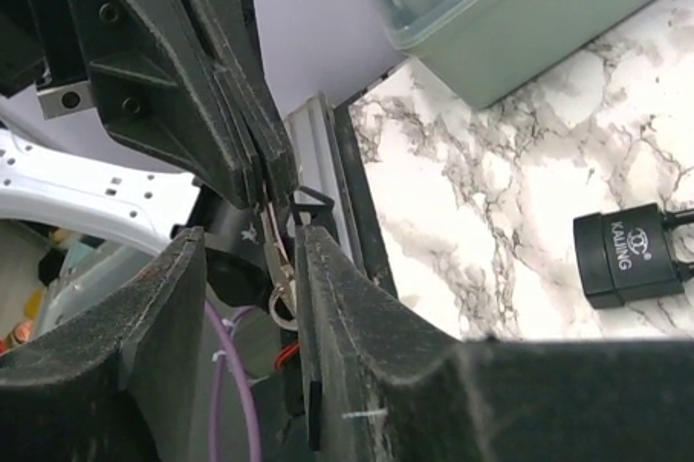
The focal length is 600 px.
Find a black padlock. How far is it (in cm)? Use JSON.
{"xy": [627, 263], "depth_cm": 33.4}
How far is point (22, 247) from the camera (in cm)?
290.0
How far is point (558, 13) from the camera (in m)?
0.46
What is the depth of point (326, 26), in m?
0.69
